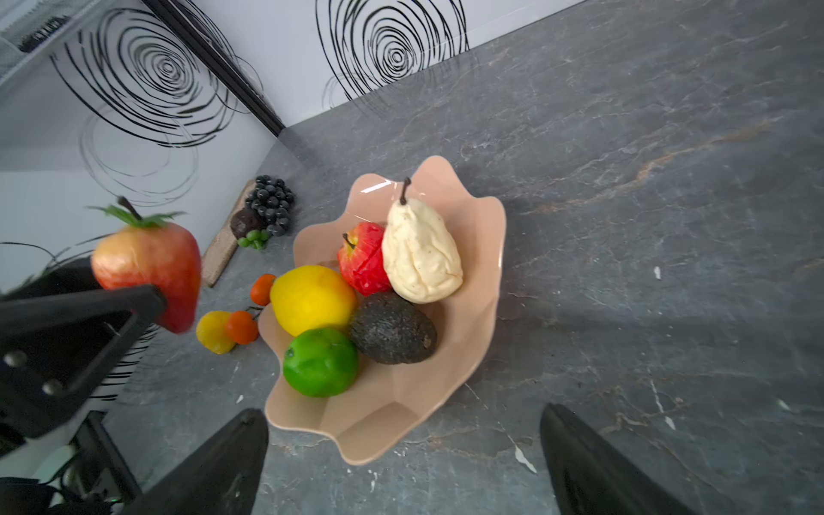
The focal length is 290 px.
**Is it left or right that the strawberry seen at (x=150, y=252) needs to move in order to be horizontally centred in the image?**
Right.

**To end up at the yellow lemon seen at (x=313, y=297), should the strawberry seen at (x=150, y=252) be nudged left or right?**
Right.

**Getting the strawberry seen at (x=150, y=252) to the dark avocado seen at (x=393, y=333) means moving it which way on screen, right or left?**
Right.

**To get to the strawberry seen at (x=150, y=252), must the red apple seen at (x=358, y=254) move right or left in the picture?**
Left.

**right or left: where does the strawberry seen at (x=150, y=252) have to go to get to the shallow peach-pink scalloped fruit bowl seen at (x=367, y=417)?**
Right.

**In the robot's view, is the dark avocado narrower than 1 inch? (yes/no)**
No.

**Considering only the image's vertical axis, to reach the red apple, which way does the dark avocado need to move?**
Up.

